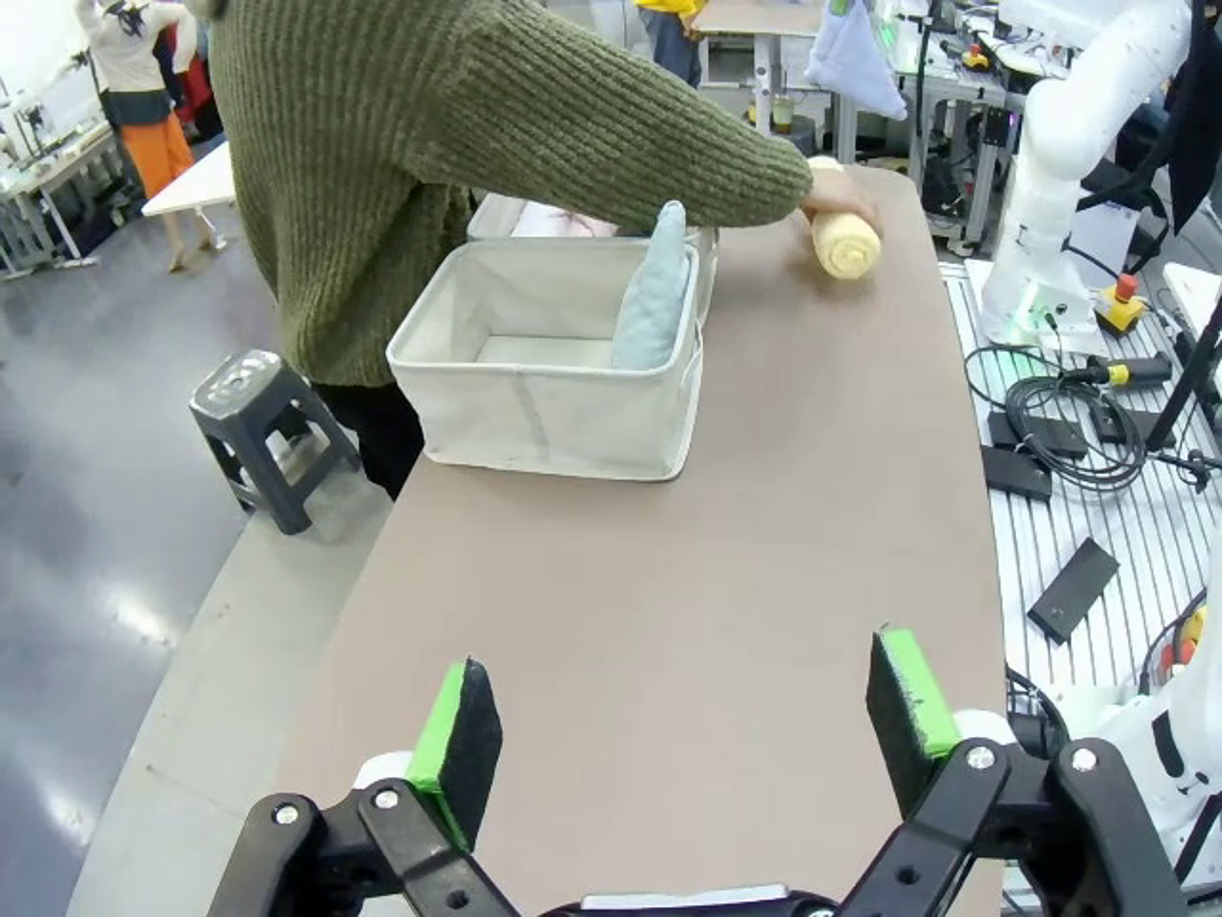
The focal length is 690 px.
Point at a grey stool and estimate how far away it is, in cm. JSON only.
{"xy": [266, 428], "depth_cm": 167.7}
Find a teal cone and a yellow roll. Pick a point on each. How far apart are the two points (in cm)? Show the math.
Teal cone: at (653, 291), depth ~ 64.5 cm
Yellow roll: at (848, 243), depth ~ 79.4 cm
Gap across the image ~ 27.7 cm
Depth gap = 79.4 - 64.5 = 14.9 cm
Distance = sqrt(gap across the image**2 + depth gap**2) = sqrt(27.7**2 + 14.9**2) = 31.5 cm
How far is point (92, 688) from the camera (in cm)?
154.0
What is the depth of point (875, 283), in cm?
85.8
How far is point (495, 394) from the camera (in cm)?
62.8
